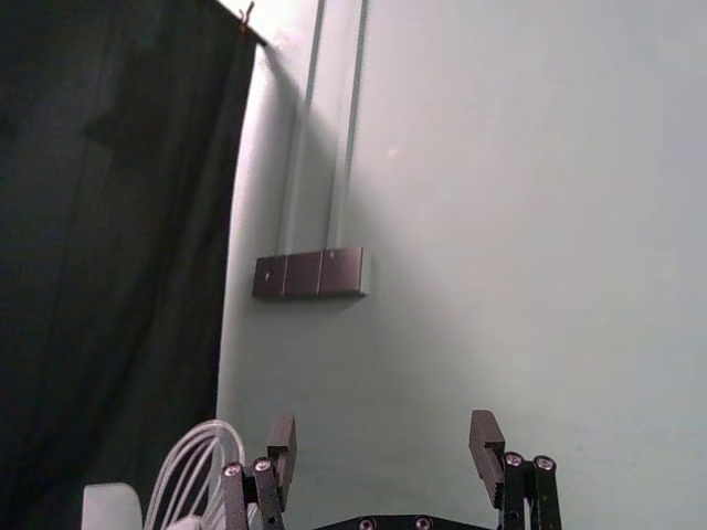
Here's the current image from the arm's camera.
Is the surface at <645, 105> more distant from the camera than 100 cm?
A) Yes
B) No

B) No

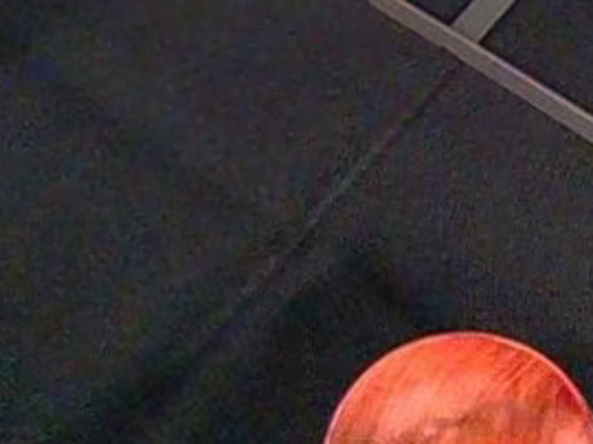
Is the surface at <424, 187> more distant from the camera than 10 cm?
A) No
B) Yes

B) Yes

